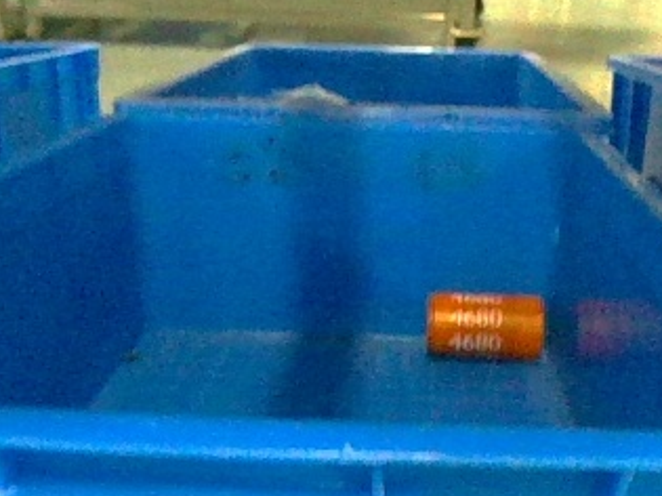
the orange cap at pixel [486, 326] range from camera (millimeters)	563
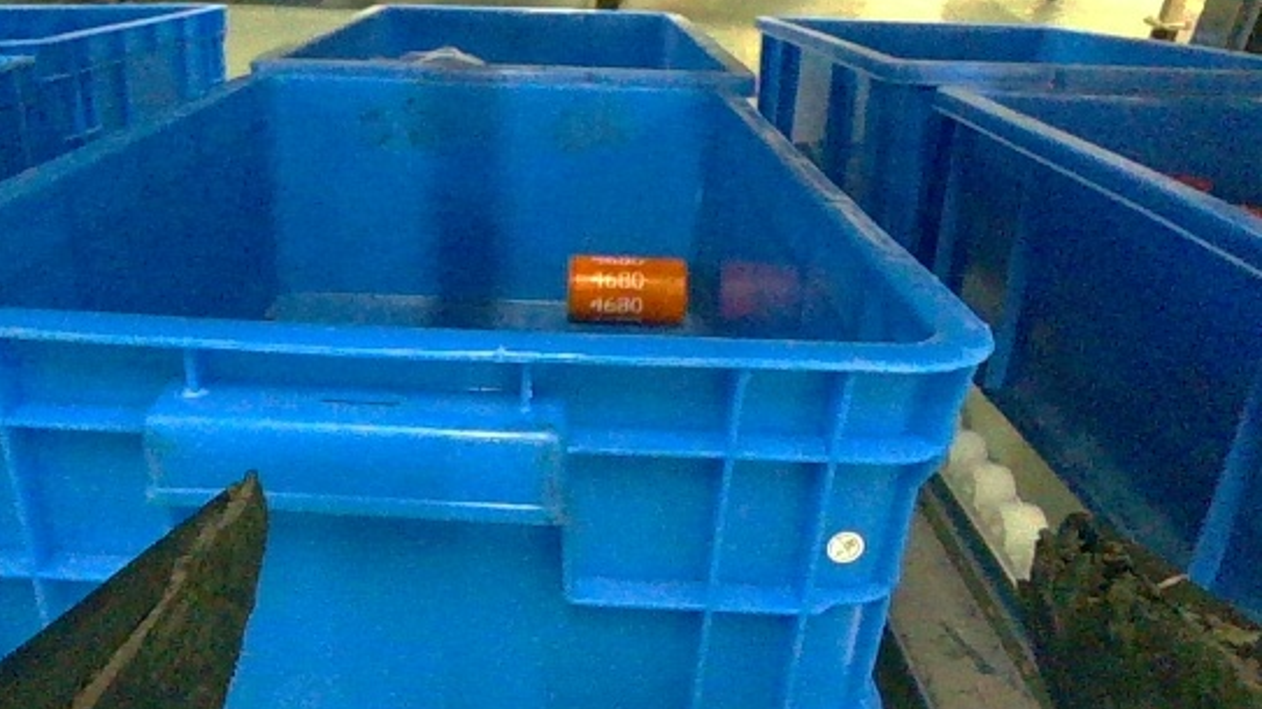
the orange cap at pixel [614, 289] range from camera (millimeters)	608
